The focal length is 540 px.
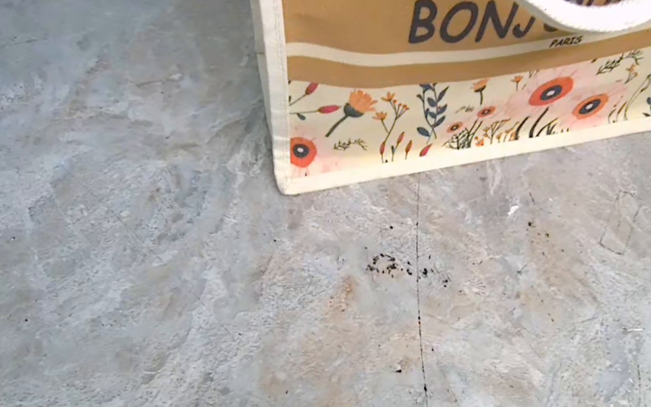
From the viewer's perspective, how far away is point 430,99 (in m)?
0.357

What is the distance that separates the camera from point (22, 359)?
34.2cm

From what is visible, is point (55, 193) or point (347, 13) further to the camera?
point (55, 193)

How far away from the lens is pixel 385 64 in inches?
12.81

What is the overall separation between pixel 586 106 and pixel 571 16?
15.8 centimetres

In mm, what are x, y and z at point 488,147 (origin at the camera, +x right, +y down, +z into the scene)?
(128, -39, 414)

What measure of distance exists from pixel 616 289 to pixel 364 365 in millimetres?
187

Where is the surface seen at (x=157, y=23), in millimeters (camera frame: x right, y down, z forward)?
(-135, -135, 499)

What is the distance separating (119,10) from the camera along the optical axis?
506mm

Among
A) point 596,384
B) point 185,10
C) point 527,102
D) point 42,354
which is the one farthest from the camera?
point 185,10

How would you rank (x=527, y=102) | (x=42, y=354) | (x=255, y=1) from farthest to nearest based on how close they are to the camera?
(x=527, y=102) → (x=42, y=354) → (x=255, y=1)

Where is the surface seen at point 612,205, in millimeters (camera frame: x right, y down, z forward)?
(220, 2, 392)

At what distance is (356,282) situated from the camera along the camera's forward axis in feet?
1.192

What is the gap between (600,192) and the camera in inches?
15.70

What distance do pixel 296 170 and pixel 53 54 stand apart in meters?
0.224

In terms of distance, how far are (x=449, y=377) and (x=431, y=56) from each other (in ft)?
0.601

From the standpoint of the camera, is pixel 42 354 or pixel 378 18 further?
pixel 42 354

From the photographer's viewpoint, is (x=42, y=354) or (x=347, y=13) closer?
(x=347, y=13)

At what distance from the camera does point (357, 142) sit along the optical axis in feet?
1.251

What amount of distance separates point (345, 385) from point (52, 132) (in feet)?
0.916

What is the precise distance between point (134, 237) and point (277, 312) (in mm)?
111

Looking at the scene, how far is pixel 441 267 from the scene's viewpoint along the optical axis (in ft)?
1.205

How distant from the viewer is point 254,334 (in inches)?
13.62
